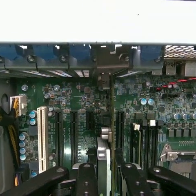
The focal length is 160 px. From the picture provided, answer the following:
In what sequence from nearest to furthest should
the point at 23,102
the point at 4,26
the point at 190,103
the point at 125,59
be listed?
the point at 4,26, the point at 125,59, the point at 23,102, the point at 190,103

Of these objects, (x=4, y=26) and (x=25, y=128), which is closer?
(x=4, y=26)

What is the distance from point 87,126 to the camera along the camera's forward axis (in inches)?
8.42

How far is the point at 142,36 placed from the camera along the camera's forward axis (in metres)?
0.064

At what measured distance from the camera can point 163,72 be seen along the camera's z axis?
20.6 cm

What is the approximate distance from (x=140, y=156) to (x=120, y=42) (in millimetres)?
193

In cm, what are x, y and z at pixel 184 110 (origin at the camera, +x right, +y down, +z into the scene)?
(12.1, 1.7, 22.4)

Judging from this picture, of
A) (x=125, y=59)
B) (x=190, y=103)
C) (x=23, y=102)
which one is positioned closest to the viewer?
(x=125, y=59)

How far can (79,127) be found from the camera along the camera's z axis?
0.217 m

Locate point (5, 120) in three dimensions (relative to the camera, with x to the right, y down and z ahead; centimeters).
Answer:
(-9.0, 2.2, 15.2)

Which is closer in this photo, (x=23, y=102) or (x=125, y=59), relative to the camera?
(x=125, y=59)

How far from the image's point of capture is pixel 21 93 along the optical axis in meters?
0.211

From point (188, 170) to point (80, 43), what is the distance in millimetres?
248

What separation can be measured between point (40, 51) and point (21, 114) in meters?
0.131

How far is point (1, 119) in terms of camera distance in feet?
0.487

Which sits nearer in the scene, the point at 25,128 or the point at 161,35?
the point at 161,35

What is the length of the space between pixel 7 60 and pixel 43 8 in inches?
2.21

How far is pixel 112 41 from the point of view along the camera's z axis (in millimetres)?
63

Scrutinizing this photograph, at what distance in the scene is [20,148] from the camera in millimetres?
211

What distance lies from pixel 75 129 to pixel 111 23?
17.4 centimetres

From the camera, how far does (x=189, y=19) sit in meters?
0.064

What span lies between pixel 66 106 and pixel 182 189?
0.529ft

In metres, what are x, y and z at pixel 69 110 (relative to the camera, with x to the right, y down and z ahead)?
(-0.039, 0.017, 0.216)
